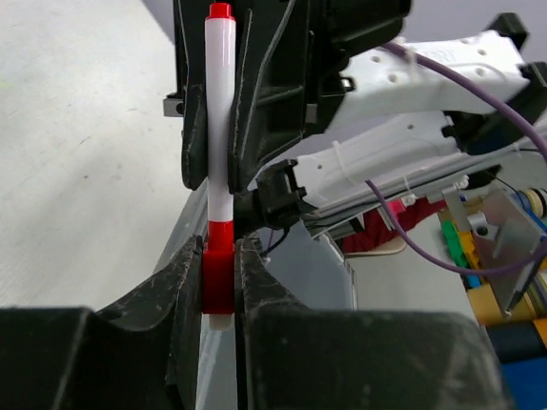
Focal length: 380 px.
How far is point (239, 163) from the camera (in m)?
0.118
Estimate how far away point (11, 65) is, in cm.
37.5
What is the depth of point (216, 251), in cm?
13.4
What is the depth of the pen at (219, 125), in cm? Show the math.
True span ≈ 10.4 cm
Opposite edges: (218, 314), (220, 3)
Apparent span = sqrt((220 - 218)^2 + (314 - 3)^2) = 311 px
Depth = focal length * true span / apparent span = 380 * 10.4 / 311 = 12.7 cm
